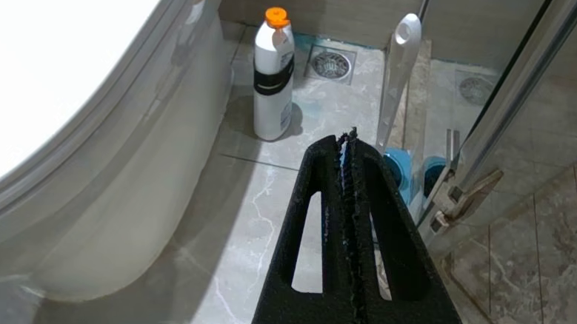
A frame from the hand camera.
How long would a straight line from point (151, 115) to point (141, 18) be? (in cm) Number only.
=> 10.3
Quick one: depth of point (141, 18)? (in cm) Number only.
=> 41.7
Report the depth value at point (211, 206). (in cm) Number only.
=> 78.9
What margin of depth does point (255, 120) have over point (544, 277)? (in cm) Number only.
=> 11.3
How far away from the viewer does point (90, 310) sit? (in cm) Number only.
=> 69.2
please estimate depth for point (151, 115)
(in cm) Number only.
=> 48.5
